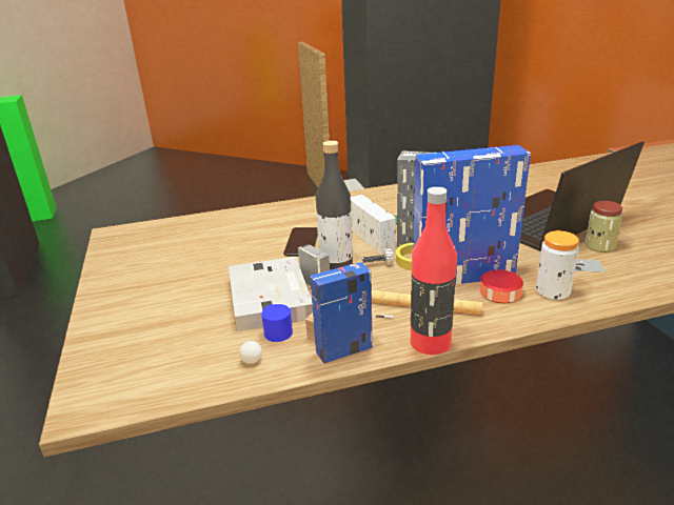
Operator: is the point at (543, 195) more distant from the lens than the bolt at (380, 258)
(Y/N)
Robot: Y
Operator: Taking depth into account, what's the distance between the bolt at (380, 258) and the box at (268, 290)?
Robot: Approx. 0.28 m
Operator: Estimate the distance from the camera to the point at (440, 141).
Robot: Approx. 2.37 m
